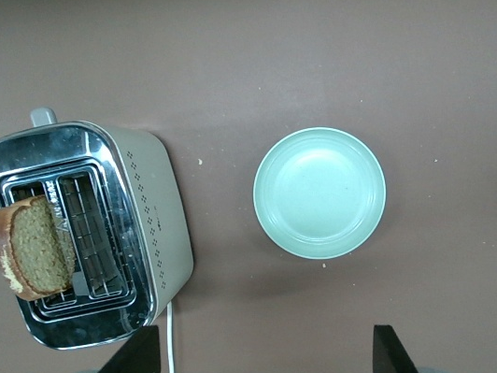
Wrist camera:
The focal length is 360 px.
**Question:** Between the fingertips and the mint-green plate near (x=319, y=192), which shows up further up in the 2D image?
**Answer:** In the 2D image, the mint-green plate near (x=319, y=192) appears further up.

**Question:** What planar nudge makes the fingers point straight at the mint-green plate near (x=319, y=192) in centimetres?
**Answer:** Correction is 5.5 cm to the right and 3.3 cm up.

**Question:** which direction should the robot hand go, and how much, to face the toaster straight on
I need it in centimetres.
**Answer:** Needs 18.5 cm to the left and 6.0 cm up to point at the toaster.

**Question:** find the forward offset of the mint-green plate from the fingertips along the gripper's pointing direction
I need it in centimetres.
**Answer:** About 39.9 cm along the axis.

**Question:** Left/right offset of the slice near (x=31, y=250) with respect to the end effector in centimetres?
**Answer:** It's 25.2 cm to the left.

